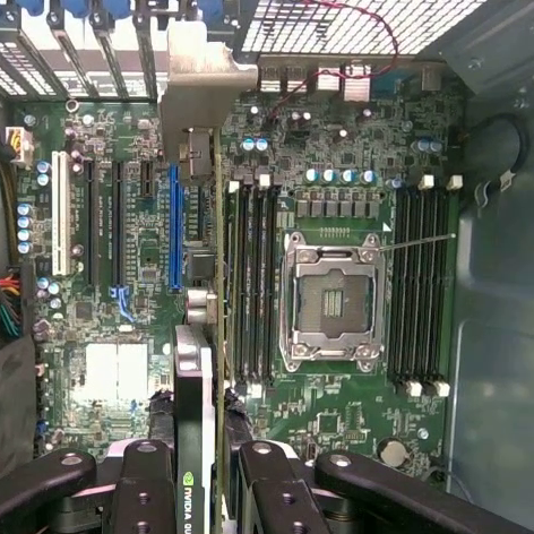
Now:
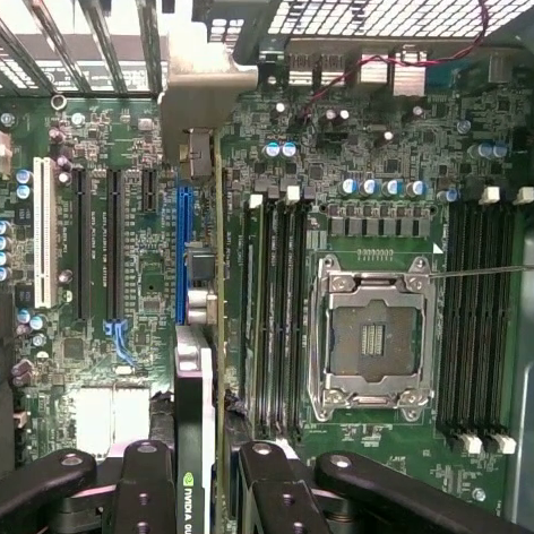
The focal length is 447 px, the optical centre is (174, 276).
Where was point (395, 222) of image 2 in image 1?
[350, 205]
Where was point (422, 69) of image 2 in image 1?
[367, 80]
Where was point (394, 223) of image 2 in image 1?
[349, 206]
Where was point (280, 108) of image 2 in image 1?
[254, 110]
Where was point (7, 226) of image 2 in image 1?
[29, 208]
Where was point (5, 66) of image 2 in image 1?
[31, 77]
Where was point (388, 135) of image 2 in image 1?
[343, 132]
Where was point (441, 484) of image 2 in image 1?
[392, 425]
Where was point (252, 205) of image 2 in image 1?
[231, 190]
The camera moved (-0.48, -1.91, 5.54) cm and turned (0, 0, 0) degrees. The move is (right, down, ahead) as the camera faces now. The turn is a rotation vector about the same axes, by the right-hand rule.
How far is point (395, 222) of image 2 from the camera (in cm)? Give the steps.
Match in image 1: (350, 205)
Lens distortion: small
Without the rotation = (350, 205) rotated by (0, 0, 0) degrees = (350, 205)
Disparity in x = 350 - 395 = -45 px
Pixels from centre = 350 - 174 = 176 px
Depth = (focal length × move right - pixels from centre × move ahead) / disparity = (447 × (-0.48) - 176 × 5.54) / (-45) = (-214.56 - 975.04) / (-45) = -1189.6 / (-45) = 26.4 cm
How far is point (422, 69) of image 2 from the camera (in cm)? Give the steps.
Match in image 1: (367, 80)
Lens distortion: small
Without the rotation = (367, 80) rotated by (0, 0, 0) degrees = (367, 80)
Disparity in x = 367 - 422 = -55 px
Pixels from centre = 367 - 174 = 193 px
Depth = (focal length × move right - pixels from centre × move ahead) / disparity = (447 × (-0.48) - 193 × 5.54) / (-55) = (-214.56 - 1069.22) / (-55) = -1283.78 / (-55) = 23.3 cm
